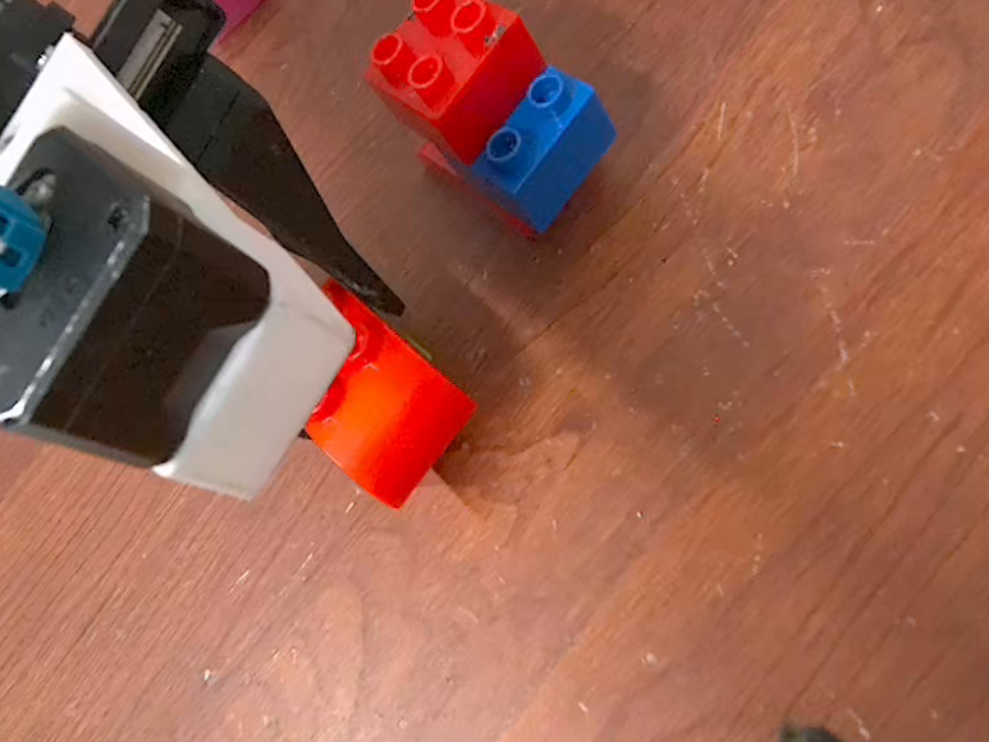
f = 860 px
- Tell me how wide the blue brick at 549,143 is.
- roughly 0.033 m
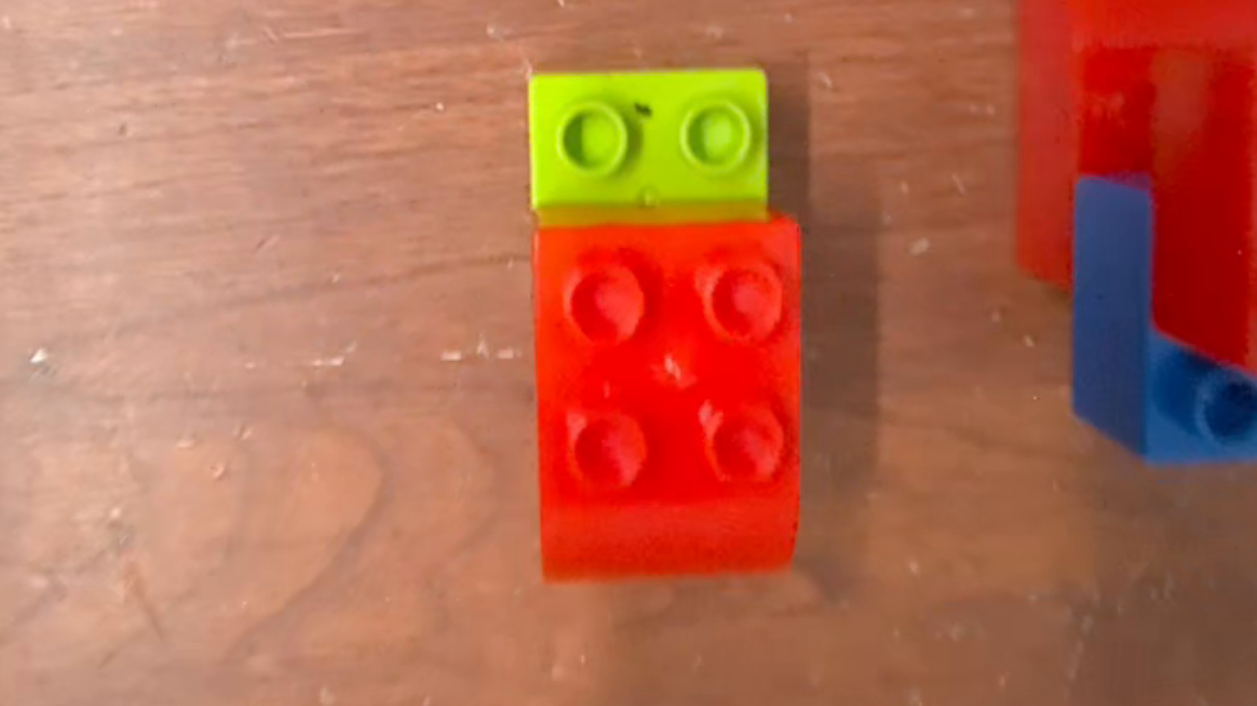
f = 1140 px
- Tell me how wide the red lego brick at 668,304 is.
- roughly 0.032 m
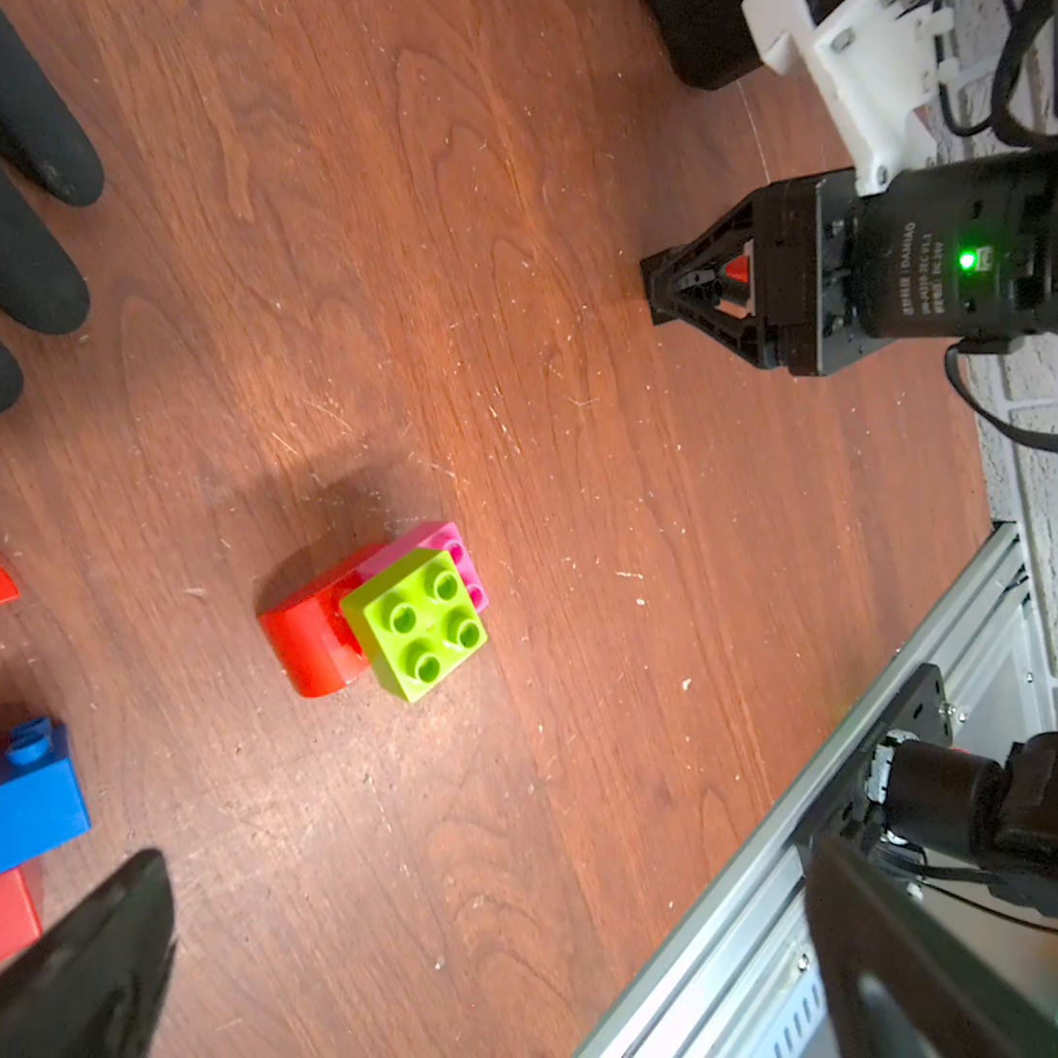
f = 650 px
- Tell me how wide the lime brick at 410,615 is.
- roughly 0.034 m
